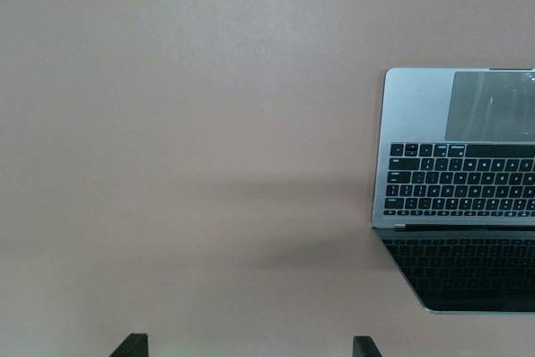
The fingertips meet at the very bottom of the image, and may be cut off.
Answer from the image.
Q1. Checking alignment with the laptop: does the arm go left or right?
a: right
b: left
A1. a

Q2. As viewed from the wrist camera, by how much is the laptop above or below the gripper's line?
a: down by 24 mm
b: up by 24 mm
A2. b

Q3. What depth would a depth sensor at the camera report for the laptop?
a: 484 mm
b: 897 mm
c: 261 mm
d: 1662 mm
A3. a

